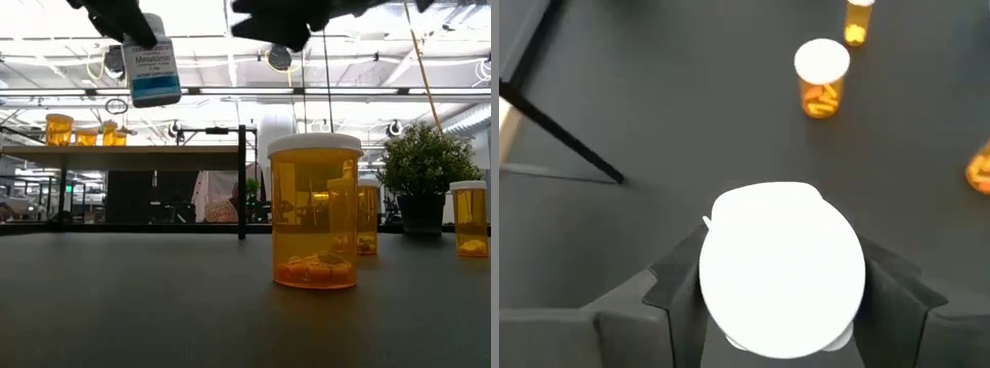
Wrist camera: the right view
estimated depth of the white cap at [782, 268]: 7.7 centimetres
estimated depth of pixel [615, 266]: 32.6 centimetres
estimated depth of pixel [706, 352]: 27.9 centimetres
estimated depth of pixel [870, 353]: 8.0 centimetres
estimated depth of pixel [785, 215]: 8.3 centimetres
